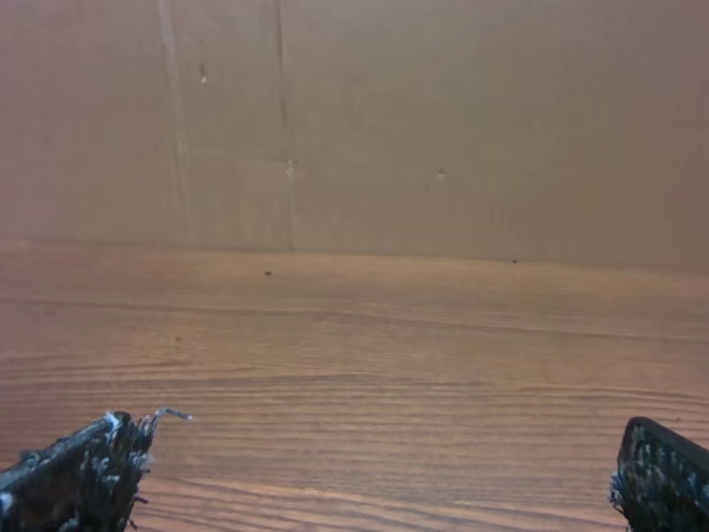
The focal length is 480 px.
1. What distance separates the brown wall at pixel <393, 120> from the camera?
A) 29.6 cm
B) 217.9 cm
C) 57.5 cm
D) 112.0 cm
C)
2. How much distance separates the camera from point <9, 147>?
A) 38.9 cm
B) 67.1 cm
B)
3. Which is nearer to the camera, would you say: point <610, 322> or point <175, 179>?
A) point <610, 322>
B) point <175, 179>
A)
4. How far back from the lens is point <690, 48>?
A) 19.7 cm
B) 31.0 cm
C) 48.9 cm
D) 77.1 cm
C)
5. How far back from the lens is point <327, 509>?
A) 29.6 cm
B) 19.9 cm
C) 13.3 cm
A)
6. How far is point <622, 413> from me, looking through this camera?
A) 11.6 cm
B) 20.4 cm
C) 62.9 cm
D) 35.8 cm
D)
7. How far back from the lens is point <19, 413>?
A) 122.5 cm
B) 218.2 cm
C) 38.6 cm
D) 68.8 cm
C)
